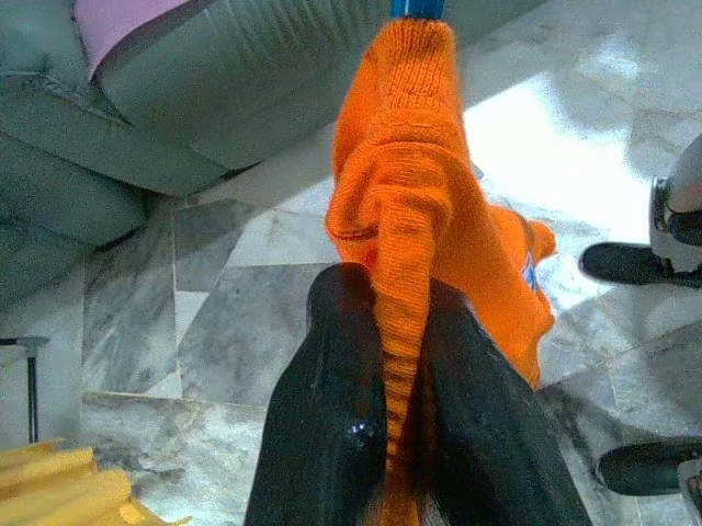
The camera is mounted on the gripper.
Q: Tell me which of pixel <163, 338> and pixel <614, 24> is more distant from the lens.
A: pixel <163, 338>
Q: Tell me which of pixel <224, 159> and pixel <329, 218> is more distant from the lens.
A: pixel <224, 159>
Q: Tell me which of pixel <255, 123> and pixel <203, 307> is more distant from the lens.
A: pixel <203, 307>
Q: What is the distance between the camera and pixel <69, 219> (centimetres)? Round it. Number only.
A: 95
